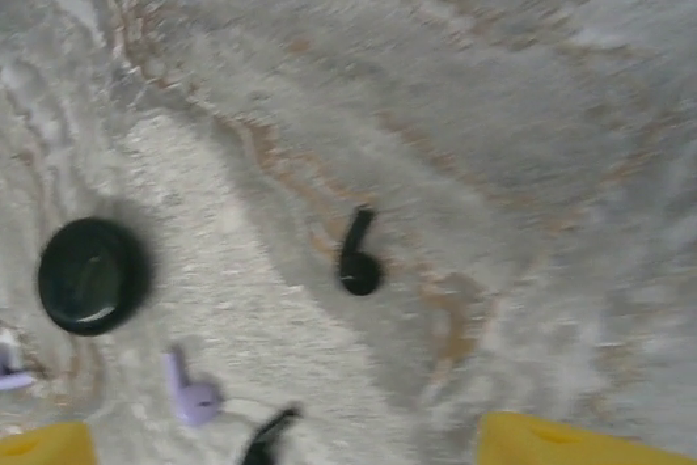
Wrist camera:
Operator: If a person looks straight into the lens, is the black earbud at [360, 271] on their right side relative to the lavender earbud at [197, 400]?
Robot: No.
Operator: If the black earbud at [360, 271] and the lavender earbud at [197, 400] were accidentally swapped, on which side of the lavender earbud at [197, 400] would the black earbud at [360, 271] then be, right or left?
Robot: Left.
